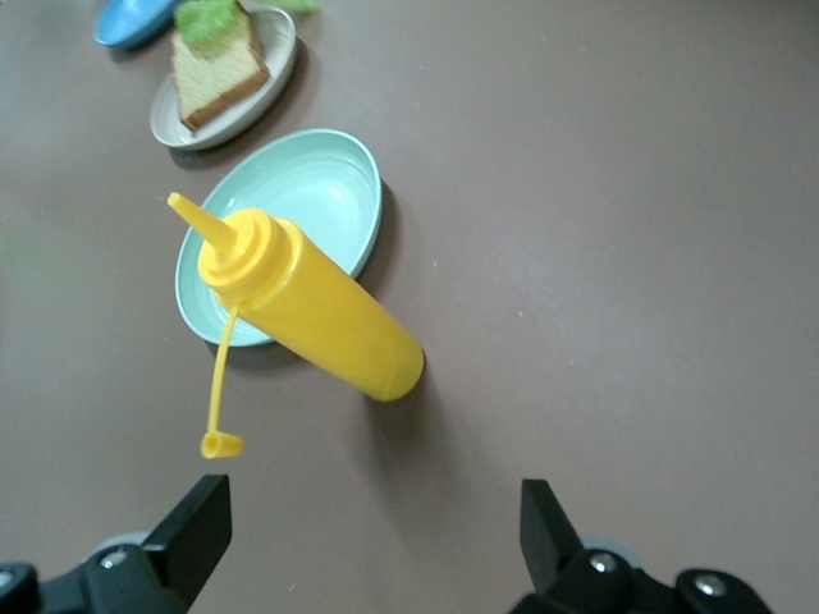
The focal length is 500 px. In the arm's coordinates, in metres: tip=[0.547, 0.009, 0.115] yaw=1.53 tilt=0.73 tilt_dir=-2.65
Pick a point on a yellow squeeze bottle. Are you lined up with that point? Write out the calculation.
Yellow squeeze bottle: pixel (269, 274)
Going straight down, the gripper lands at: (484, 519)
Gap right in the image: about -0.037 m
Gap up in the image: about 0.081 m
Image right, in the arm's axes = (cos(yaw), sin(yaw)) = (cos(1.53), sin(1.53)) = (0.041, 0.999)
Image up, in the arm's axes = (-sin(yaw), cos(yaw)) = (-0.999, 0.041)
Move = gap right * image right + gap up * image up = -0.037 * (0.041, 0.999) + 0.081 * (-0.999, 0.041) = (-0.082, -0.034) m
Goal = tip + move = (0.547, 0.009) + (-0.082, -0.034) = (0.465, -0.025) m
Distance to move = sqrt((-0.082)^2 + (-0.034)^2) = 0.089 m
Lined up (within 0.02 m)? 0.089 >= 0.02, so no
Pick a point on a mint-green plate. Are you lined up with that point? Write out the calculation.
Mint-green plate: pixel (316, 179)
Going straight down, the gripper lands at: (484, 519)
Gap right in the image: about -0.121 m
Gap up in the image: about 0.275 m
Image right, in the arm's axes = (cos(yaw), sin(yaw)) = (cos(1.53), sin(1.53)) = (0.041, 0.999)
Image up, in the arm's axes = (-sin(yaw), cos(yaw)) = (-0.999, 0.041)
Move = gap right * image right + gap up * image up = -0.121 * (0.041, 0.999) + 0.275 * (-0.999, 0.041) = (-0.280, -0.110) m
Goal = tip + move = (0.547, 0.009) + (-0.280, -0.110) = (0.267, -0.101) m
Distance to move = sqrt((-0.280)^2 + (-0.110)^2) = 0.301 m
Lined up (within 0.02 m)? 0.301 >= 0.02, so no
